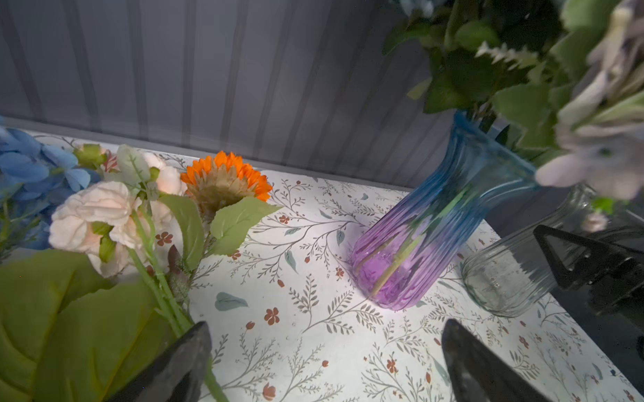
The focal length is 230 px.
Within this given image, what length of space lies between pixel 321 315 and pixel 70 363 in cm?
19.9

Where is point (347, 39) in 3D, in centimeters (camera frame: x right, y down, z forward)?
(3.8, -22.5, 34.7)

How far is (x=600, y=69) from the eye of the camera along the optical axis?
0.284 ft

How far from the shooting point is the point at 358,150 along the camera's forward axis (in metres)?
0.495

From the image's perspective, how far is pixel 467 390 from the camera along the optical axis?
80mm

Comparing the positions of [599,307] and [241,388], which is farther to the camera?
[599,307]

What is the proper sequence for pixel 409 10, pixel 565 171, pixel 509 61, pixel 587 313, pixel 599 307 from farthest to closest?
pixel 587 313 → pixel 599 307 → pixel 409 10 → pixel 509 61 → pixel 565 171

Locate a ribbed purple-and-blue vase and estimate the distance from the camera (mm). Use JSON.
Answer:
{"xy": [424, 237], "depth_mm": 254}

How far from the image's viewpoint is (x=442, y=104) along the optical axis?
0.176 m

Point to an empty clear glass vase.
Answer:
(503, 283)

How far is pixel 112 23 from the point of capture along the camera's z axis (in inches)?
10.82

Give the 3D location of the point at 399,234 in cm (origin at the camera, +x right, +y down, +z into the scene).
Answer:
(8.9, 3.7, 26.8)

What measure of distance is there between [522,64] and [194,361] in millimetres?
200

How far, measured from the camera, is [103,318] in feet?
0.555

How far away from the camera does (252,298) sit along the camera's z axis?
0.825 feet

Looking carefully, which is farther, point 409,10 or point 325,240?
point 325,240

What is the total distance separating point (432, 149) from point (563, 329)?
40.3cm

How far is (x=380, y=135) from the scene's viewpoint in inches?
19.03

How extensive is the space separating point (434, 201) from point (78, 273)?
0.313m
